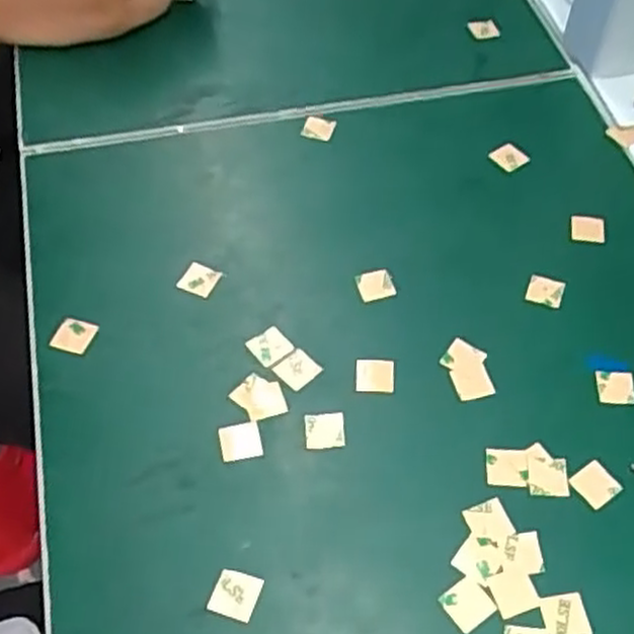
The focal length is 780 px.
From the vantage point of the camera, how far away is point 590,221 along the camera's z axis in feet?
1.217

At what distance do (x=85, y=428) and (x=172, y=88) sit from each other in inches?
8.10

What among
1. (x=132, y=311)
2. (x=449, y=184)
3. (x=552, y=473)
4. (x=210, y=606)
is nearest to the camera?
(x=210, y=606)

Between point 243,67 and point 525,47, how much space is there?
0.537 ft

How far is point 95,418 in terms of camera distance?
0.313 metres

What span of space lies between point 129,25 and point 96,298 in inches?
7.23

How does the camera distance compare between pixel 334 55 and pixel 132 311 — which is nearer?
pixel 132 311

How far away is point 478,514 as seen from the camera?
0.282m

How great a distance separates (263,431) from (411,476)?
6.1 centimetres

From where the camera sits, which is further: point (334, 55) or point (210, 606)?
point (334, 55)

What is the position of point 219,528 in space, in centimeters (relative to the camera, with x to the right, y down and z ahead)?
(-3.6, 7.7, 28.3)

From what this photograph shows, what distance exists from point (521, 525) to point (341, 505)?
6.7 centimetres

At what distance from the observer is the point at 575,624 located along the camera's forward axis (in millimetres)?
257

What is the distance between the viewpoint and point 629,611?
259mm

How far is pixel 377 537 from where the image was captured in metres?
0.277

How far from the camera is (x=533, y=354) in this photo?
329 millimetres

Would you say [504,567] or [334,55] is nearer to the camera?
[504,567]

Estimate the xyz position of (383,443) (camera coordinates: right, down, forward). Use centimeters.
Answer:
(2.6, 5.0, 30.3)

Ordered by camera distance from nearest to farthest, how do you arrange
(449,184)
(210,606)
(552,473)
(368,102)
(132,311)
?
(210,606) < (552,473) < (132,311) < (449,184) < (368,102)

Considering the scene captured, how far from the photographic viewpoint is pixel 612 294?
347 mm

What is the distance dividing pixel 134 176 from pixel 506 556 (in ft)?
0.839

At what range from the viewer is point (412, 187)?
384 mm

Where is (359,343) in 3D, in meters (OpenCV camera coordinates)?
(0.018, 0.012, 0.332)
